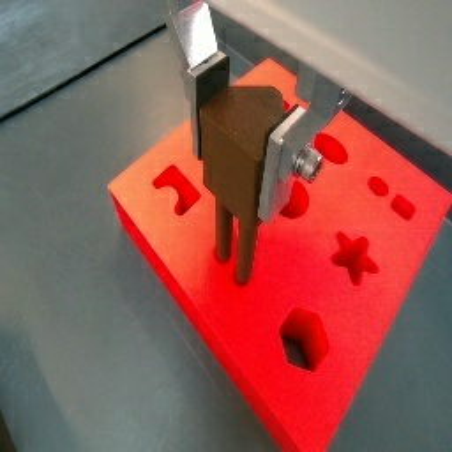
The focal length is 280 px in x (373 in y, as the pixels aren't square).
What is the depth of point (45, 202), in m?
0.301
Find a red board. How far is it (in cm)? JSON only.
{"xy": [332, 276], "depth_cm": 21.8}
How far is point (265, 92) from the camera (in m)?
0.139
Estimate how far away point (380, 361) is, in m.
0.241
